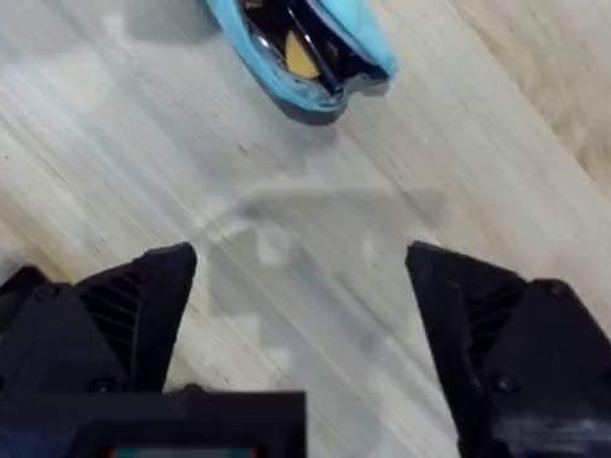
Query: From where this photo was taken, how far away is the spot at pixel (110, 152)?
Result: 15.2 inches
Query: From this vantage point, how far off is the spot at pixel (439, 118)?
Result: 15.7 inches
Query: What depth does the camera see the spot at pixel (65, 167) at?
Result: 15.2 inches
Query: Depth to the spot at pixel (508, 75), please.
Result: 15.7 inches
